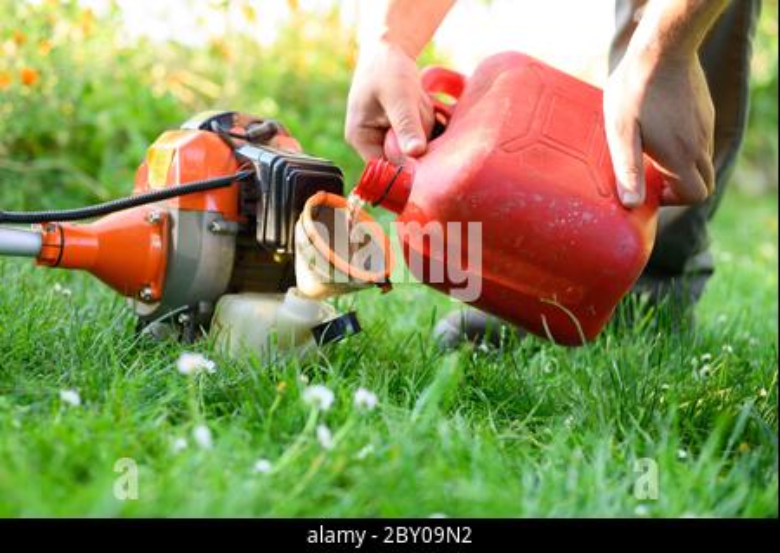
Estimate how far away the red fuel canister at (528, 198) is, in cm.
237.1
